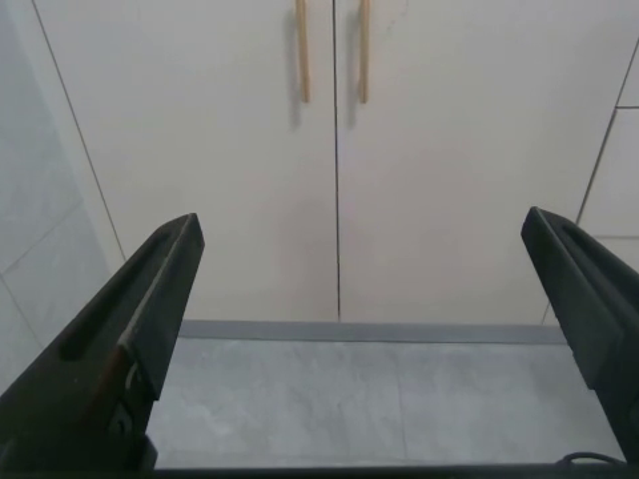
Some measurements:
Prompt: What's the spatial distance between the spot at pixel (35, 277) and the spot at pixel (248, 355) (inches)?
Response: About 18.5 in, straight-line.

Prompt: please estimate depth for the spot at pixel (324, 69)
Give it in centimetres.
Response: Approximately 61.5 cm.

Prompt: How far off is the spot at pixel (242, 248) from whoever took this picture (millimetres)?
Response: Approximately 804 mm.

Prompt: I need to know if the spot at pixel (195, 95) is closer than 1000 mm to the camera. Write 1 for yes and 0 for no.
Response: 1

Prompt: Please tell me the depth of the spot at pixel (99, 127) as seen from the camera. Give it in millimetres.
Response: The camera is 680 mm from the spot at pixel (99, 127).

